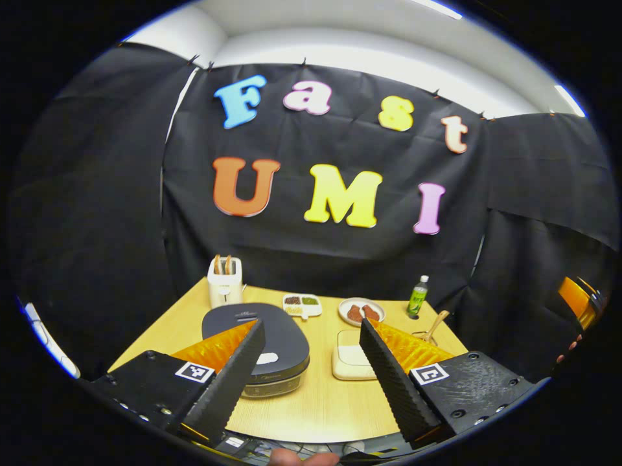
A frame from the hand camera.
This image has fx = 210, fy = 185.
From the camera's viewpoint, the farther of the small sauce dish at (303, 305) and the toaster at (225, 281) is the small sauce dish.
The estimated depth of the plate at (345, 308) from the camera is 732 millimetres.
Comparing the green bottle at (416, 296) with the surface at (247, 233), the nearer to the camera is the green bottle at (416, 296).
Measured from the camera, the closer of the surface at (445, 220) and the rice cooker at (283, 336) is the rice cooker at (283, 336).
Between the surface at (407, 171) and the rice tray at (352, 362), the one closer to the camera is the rice tray at (352, 362).
